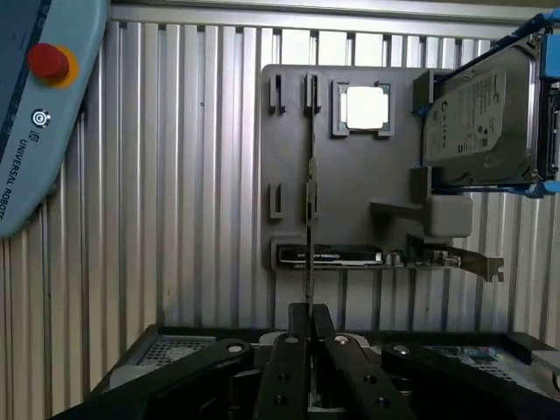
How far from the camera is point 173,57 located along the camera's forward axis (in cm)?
35.8

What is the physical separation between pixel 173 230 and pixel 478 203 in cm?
34.0

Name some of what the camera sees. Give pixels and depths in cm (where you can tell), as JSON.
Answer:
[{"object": "ram", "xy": [310, 218]}, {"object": "plate", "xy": [351, 211], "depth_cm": 36.9}, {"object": "red button", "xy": [48, 61], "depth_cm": 29.1}, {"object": "silver hard drive", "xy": [478, 122], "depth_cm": 27.2}]

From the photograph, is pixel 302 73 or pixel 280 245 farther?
pixel 302 73

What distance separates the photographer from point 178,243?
1.208 ft

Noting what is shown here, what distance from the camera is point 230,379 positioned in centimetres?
9.7

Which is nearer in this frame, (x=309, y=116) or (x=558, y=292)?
(x=309, y=116)

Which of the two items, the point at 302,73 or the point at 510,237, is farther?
the point at 510,237

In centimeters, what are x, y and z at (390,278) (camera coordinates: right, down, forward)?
(12.5, 7.3, 38.7)

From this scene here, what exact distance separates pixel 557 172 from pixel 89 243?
0.416 m

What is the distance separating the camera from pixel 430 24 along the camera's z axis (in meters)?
0.370

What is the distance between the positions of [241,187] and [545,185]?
10.20 inches

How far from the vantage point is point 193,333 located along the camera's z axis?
1.217 feet

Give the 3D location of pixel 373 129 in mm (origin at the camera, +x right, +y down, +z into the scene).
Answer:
(96, -86, 353)

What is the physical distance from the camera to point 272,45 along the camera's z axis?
1.193 feet

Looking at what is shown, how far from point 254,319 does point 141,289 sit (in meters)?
0.126

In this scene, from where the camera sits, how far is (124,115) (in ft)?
1.177

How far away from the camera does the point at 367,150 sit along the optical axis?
0.365 metres
